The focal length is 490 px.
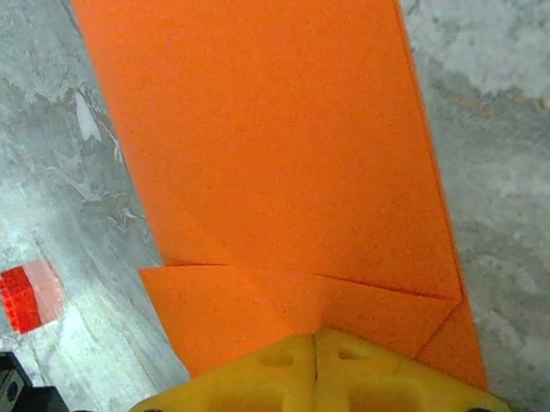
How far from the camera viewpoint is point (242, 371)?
7.8cm

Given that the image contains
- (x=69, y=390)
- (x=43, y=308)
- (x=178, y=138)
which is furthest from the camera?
(x=69, y=390)

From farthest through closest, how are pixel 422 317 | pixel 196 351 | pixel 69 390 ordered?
pixel 69 390 → pixel 196 351 → pixel 422 317

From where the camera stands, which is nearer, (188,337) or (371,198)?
(371,198)

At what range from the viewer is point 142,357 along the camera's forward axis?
0.221 m

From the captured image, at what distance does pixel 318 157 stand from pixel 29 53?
0.182m

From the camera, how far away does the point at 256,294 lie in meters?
0.111

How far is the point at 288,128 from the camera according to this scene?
82 mm

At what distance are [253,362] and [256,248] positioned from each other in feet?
0.096

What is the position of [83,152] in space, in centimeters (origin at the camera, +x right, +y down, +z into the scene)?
(-7.3, -2.1, 19.2)

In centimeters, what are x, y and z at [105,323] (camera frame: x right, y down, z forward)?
(-8.6, 6.0, 26.0)

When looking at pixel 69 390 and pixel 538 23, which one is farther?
pixel 69 390

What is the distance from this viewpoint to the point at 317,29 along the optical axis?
6.9cm

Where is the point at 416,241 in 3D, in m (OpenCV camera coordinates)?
(0.020, 0.005, 0.068)

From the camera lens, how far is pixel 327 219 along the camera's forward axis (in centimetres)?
8.2

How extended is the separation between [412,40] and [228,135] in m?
0.049

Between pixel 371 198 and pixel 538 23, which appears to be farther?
pixel 371 198

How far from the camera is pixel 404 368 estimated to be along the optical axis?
7.5 centimetres

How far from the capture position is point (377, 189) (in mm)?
71

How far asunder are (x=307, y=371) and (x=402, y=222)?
0.090ft

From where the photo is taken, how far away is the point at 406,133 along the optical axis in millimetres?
63
